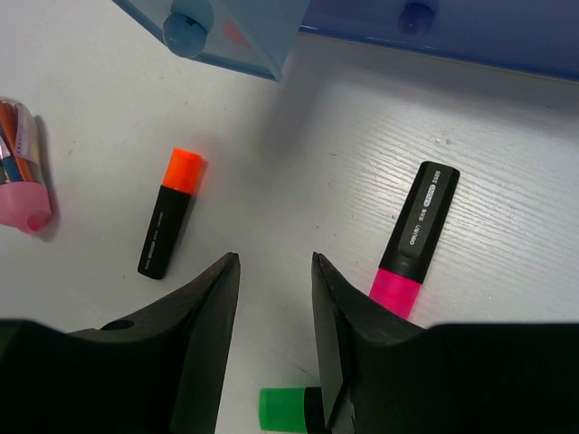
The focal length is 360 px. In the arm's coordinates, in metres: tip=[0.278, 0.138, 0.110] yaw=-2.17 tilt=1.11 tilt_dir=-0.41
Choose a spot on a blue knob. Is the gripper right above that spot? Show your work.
Blue knob: at (184, 35)
Going straight down, the gripper lands at: (331, 272)
Error right in the picture ~ -0.035 m
Error up in the picture ~ 0.099 m
Picture right, in the arm's axes = (cos(yaw), sin(yaw)) = (cos(-2.17), sin(-2.17)) = (-0.564, -0.826)
Picture up, in the arm's axes = (-sin(yaw), cos(yaw)) = (0.826, -0.564)
Move = error right * picture right + error up * picture up = -0.035 * (-0.564, -0.826) + 0.099 * (0.826, -0.564) = (0.102, -0.027) m
Target = tip + move = (0.278, 0.138) + (0.102, -0.027) = (0.380, 0.111) m
Length of the move = sqrt(0.102**2 + (-0.027)**2) = 0.106 m
Lined up (within 0.02 m)? 0.106 >= 0.02, so no
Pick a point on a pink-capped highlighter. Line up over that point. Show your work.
Pink-capped highlighter: at (407, 258)
Going straight down, the gripper lands at: (331, 272)
Error right in the picture ~ 0.050 m
Error up in the picture ~ 0.008 m
Picture right, in the arm's axes = (cos(yaw), sin(yaw)) = (cos(-2.17), sin(-2.17)) = (-0.564, -0.826)
Picture up, in the arm's axes = (-sin(yaw), cos(yaw)) = (0.826, -0.564)
Move = error right * picture right + error up * picture up = 0.050 * (-0.564, -0.826) + 0.008 * (0.826, -0.564) = (-0.022, -0.046) m
Target = tip + move = (0.278, 0.138) + (-0.022, -0.046) = (0.256, 0.092) m
Length of the move = sqrt((-0.022)**2 + (-0.046)**2) = 0.051 m
Lined up to begin with (within 0.02 m)? 0.051 >= 0.02, so no
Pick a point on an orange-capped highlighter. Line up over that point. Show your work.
Orange-capped highlighter: at (182, 180)
Going straight down, the gripper lands at: (331, 272)
Error right in the picture ~ -0.115 m
Error up in the picture ~ 0.072 m
Picture right, in the arm's axes = (cos(yaw), sin(yaw)) = (cos(-2.17), sin(-2.17)) = (-0.564, -0.826)
Picture up, in the arm's axes = (-sin(yaw), cos(yaw)) = (0.826, -0.564)
Move = error right * picture right + error up * picture up = -0.115 * (-0.564, -0.826) + 0.072 * (0.826, -0.564) = (0.124, 0.054) m
Target = tip + move = (0.278, 0.138) + (0.124, 0.054) = (0.402, 0.192) m
Length of the move = sqrt(0.124**2 + 0.054**2) = 0.135 m
Lined up to begin with (within 0.02 m)? 0.135 >= 0.02, so no
